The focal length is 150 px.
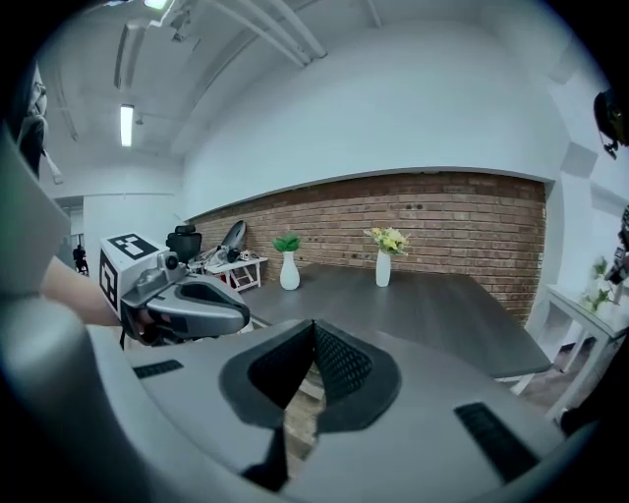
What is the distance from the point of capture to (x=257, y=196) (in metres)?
1.478

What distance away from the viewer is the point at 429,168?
697mm

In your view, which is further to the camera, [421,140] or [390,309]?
[421,140]

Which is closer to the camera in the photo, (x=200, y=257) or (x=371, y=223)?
(x=371, y=223)

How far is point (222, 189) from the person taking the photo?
5.808ft

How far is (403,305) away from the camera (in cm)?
54.7

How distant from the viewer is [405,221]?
91.0cm

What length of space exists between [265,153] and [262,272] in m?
1.301

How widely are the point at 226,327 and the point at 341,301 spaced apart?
1.888ft

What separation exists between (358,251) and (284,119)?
1396 mm

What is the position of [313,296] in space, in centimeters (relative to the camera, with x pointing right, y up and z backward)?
(-0.5, -23.7, -69.8)

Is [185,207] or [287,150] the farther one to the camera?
[185,207]

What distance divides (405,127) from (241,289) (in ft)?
6.167

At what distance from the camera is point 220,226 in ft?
6.997

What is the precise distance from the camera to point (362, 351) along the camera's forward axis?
6.1 centimetres

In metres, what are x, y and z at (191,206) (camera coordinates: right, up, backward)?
(-2.576, 0.854, -2.529)

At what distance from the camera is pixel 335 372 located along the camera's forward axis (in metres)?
0.072
